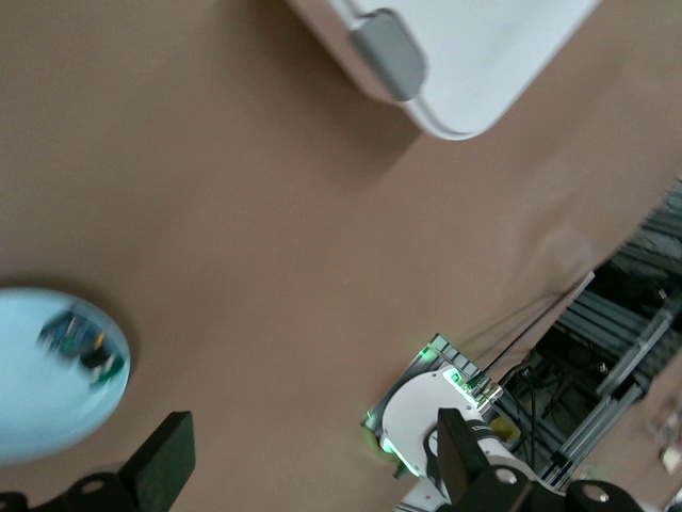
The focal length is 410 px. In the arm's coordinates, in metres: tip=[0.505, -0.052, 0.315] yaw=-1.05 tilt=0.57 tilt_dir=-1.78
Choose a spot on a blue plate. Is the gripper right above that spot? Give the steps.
Blue plate: pixel (32, 406)
Where the gripper would land: (200, 199)
Error right in the image ≈ -0.203 m
Error up in the image ≈ -0.191 m
Image right, in the arm's axes = (cos(yaw), sin(yaw)) = (cos(-1.05), sin(-1.05)) = (0.498, -0.867)
Image up, in the arm's axes = (-sin(yaw), cos(yaw)) = (0.867, 0.498)
Move = error right · image right + error up · image up = -0.203 · (0.498, -0.867) + (-0.191) · (0.867, 0.498) = (-0.267, 0.081) m
New position = tip + move = (0.505, -0.052) + (-0.267, 0.081) = (0.238, 0.029) m
Distance to move = √((-0.267)² + 0.081²) = 0.279 m
Lined up (within 0.02 m)? 0.279 ≥ 0.02, so no
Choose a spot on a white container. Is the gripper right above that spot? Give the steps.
White container: pixel (468, 53)
Where the gripper would land: (200, 199)
Error right in the image ≈ 0.211 m
Error up in the image ≈ 0.130 m
Image right, in the arm's axes = (cos(yaw), sin(yaw)) = (cos(-1.05), sin(-1.05)) = (0.498, -0.867)
Image up, in the arm's axes = (-sin(yaw), cos(yaw)) = (0.867, 0.498)
Move = error right · image right + error up · image up = 0.211 · (0.498, -0.867) + 0.130 · (0.867, 0.498) = (0.218, -0.118) m
New position = tip + move = (0.505, -0.052) + (0.218, -0.118) = (0.723, -0.170) m
Distance to move = √(0.218² + (-0.118)²) = 0.248 m
Lined up (within 0.02 m)? 0.248 ≥ 0.02, so no
